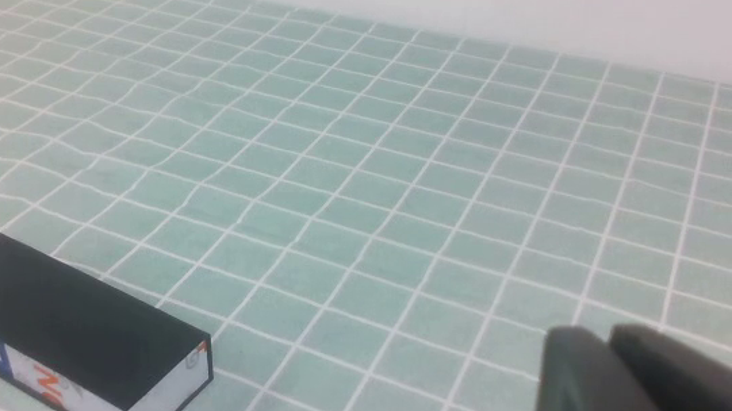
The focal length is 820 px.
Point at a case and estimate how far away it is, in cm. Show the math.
Pixel: (62, 337)
Opposite edges: (27, 391), (95, 278)
Apparent span = √((95 - 27)² + (391 - 278)²) = 132 px
True span ≈ 7.4 cm
Distance = focal length × true span / apparent span = 820 × 7.4 / 132 = 46.0 cm
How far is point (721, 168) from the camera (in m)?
0.656
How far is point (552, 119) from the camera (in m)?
0.718
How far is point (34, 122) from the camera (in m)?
0.715
